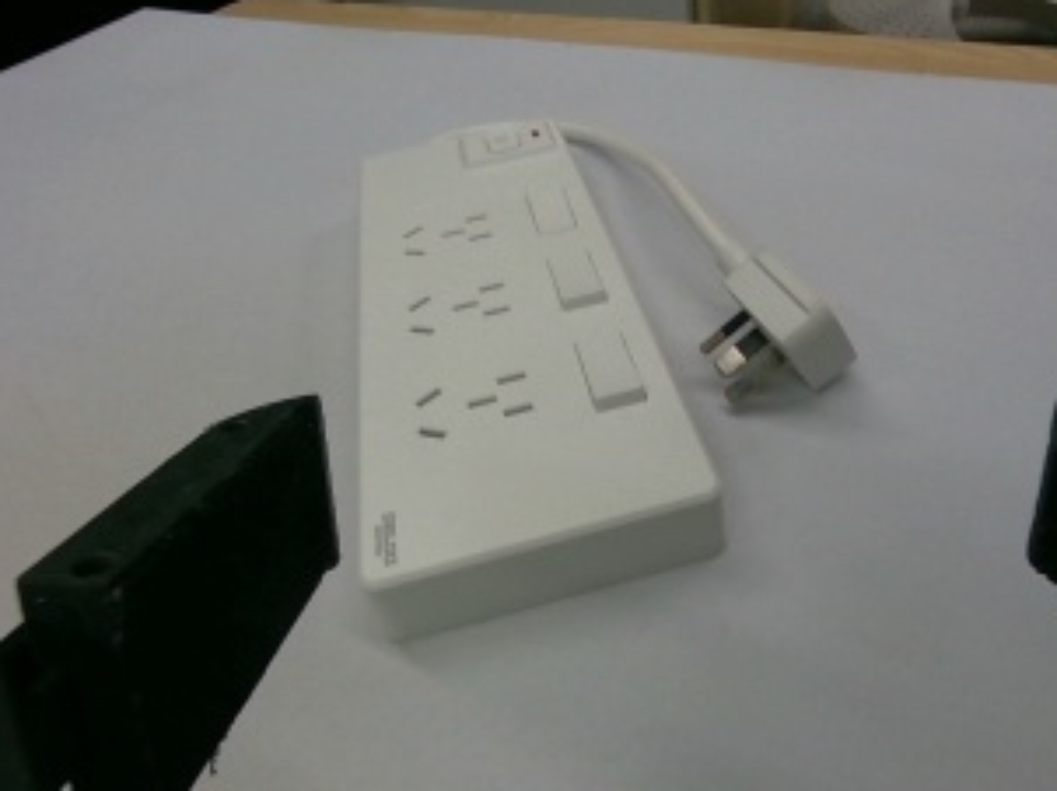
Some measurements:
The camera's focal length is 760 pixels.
<question>Imagine sliding the switch located at x=614, y=383 to where the power strip located at x=544, y=488 is: how far left/right, up/down and forward/back does it go, by the camera's axes? Measure in centimeters. Use signs: + is right and down and forward. Return JSON.</question>
<answer>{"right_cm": -1.7, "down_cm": 2.5, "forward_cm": -2.0}</answer>
<question>Is the power strip more than 4 centimeters in width? Return JSON.</question>
<answer>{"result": true}</answer>
